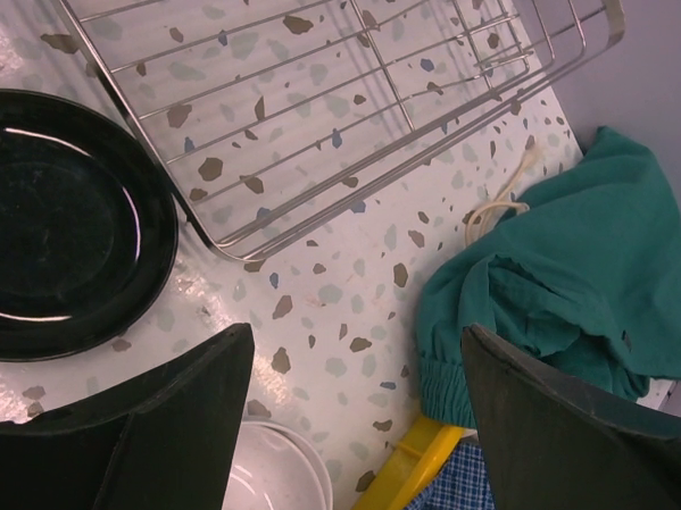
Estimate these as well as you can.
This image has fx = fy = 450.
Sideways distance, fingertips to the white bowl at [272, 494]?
58 millimetres to the left
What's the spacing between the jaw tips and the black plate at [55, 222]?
approximately 218 millimetres
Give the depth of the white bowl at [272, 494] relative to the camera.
approximately 301 millimetres
